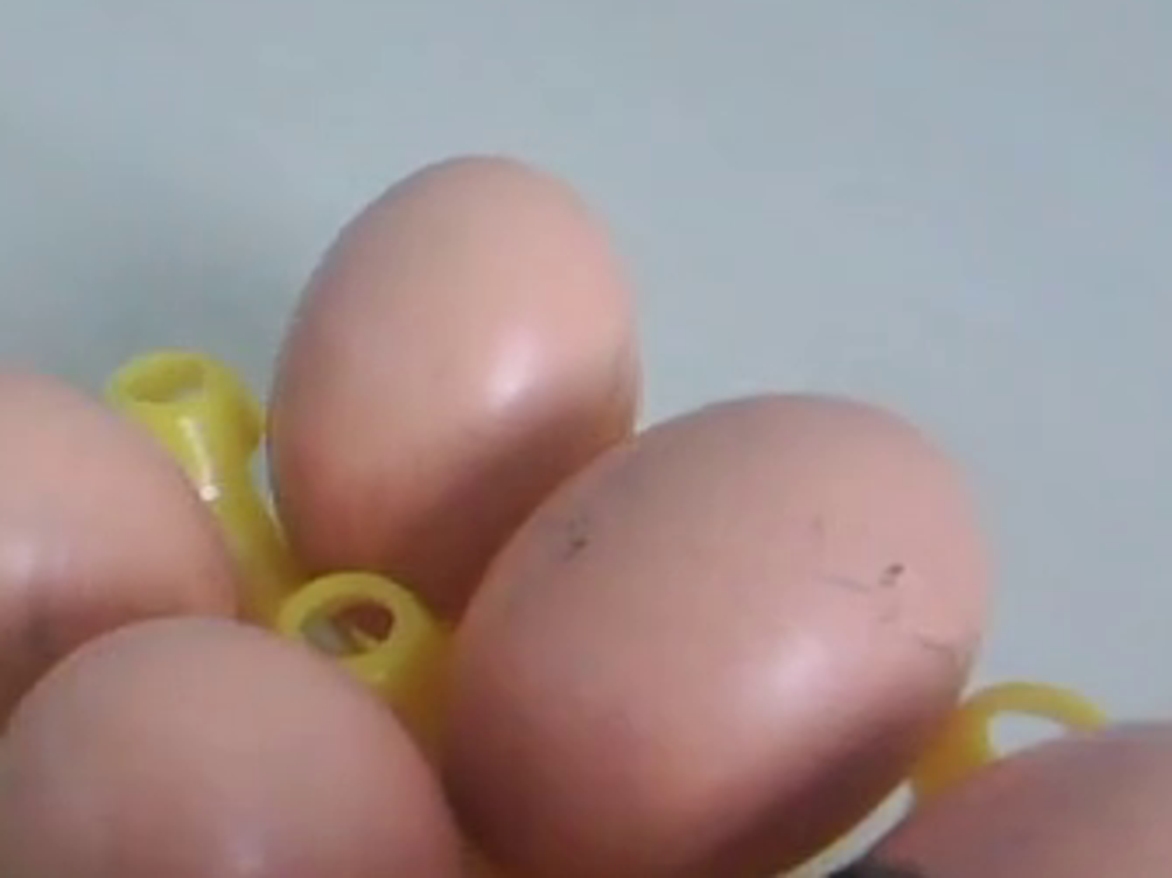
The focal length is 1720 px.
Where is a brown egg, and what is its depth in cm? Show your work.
Pixel: (463, 344)
Opposite edges: (292, 532), (593, 219)
Apparent span = √((593 − 292)² + (532 − 219)²) = 434 px
Real span ≈ 4.9 cm
Depth = focal length × real span / apparent span = 1720 × 4.9 / 434 = 19.4 cm
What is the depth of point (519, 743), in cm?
15.6
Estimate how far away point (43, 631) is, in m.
0.166
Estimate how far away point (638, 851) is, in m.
0.154
